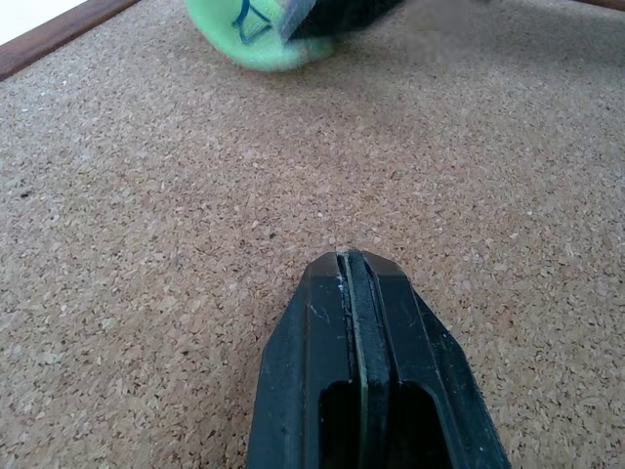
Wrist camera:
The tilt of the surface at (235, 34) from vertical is 76 degrees.
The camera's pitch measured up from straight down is 35 degrees.
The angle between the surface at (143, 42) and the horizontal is 0 degrees.
